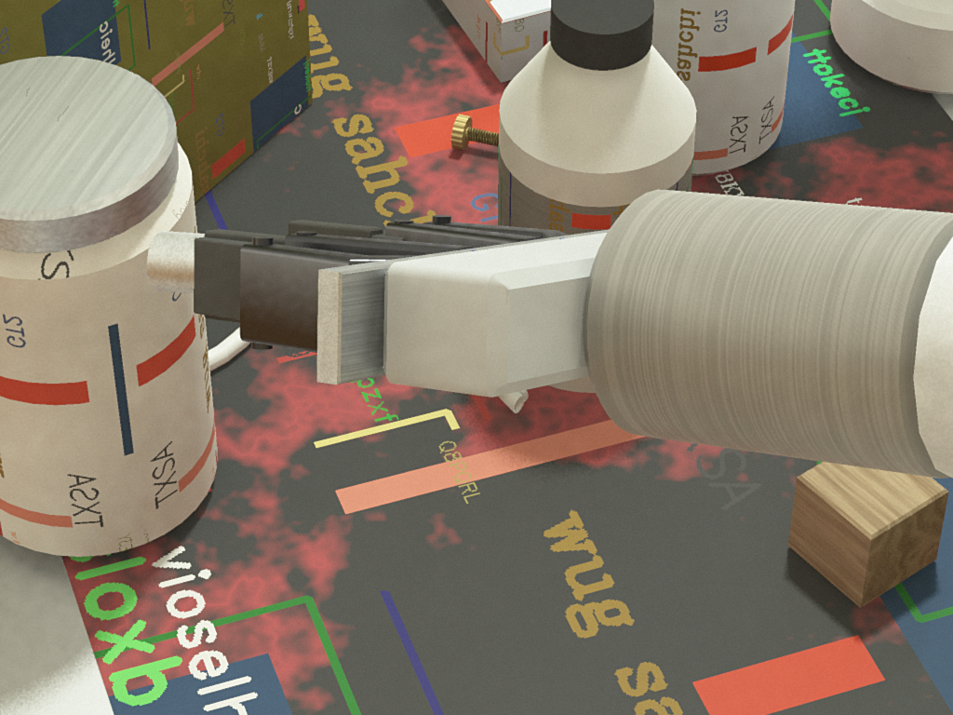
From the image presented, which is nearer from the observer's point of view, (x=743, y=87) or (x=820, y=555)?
(x=820, y=555)

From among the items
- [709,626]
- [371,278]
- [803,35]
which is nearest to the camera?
[371,278]

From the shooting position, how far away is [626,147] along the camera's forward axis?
0.771 m

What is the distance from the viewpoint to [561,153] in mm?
773

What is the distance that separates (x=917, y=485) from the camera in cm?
76.2

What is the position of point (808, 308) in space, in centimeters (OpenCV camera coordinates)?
(6.3, -0.9, 50.6)

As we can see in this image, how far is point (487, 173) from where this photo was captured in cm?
91.2

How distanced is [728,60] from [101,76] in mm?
234

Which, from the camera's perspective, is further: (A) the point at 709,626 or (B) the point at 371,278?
(A) the point at 709,626

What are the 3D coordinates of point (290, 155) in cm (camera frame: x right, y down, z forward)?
(-6.5, -7.0, 91.9)

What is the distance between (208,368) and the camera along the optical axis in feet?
2.539

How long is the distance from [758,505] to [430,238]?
231 millimetres

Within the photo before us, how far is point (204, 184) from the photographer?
899 millimetres

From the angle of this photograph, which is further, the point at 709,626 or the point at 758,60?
the point at 758,60

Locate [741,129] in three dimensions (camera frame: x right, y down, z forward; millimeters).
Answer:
(90, -77, 894)

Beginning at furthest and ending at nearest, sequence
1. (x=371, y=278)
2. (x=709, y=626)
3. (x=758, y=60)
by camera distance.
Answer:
1. (x=758, y=60)
2. (x=709, y=626)
3. (x=371, y=278)

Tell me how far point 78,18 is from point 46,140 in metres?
0.101

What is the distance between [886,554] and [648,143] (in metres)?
0.138

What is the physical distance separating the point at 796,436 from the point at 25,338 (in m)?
0.271

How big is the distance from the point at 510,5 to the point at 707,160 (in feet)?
0.313

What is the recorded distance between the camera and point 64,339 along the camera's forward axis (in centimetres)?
71.5

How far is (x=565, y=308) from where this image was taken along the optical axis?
0.532 m

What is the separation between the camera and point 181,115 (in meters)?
0.871
